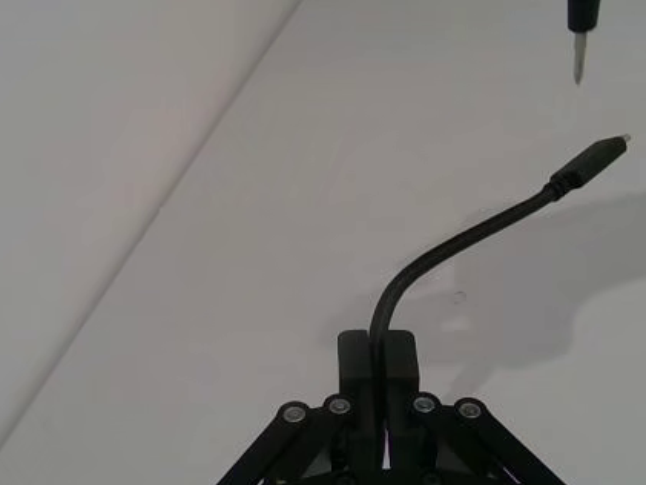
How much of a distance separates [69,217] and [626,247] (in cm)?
37.7

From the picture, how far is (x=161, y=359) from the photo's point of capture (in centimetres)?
36.2

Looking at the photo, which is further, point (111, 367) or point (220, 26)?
point (220, 26)

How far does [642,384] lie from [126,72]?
43.4 centimetres

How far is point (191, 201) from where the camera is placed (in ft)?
1.545

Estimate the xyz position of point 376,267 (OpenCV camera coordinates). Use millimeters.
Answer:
(30, 15, 339)

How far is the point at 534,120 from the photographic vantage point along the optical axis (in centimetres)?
37.4

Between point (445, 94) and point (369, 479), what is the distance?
36.7 centimetres

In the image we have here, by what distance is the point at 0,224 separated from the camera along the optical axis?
1.362 feet

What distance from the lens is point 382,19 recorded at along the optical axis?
56.0 cm

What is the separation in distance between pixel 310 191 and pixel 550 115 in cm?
16.1

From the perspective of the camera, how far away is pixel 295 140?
0.469 metres

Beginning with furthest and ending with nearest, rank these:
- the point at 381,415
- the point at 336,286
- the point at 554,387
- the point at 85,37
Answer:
the point at 85,37 → the point at 336,286 → the point at 554,387 → the point at 381,415

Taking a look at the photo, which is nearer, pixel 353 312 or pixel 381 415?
pixel 381 415

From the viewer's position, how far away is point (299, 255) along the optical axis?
376 millimetres

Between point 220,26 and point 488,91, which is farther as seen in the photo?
point 220,26

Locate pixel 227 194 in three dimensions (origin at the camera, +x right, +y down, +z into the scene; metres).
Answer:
(-0.070, -0.035, 0.456)

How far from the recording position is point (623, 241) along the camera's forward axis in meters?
0.285

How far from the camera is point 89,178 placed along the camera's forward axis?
0.473 meters

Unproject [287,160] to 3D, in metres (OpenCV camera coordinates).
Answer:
(-0.026, -0.060, 0.454)

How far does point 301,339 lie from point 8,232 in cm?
22.9

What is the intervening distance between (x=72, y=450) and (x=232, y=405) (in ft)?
0.338

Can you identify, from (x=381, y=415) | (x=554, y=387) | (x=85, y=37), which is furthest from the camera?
(x=85, y=37)
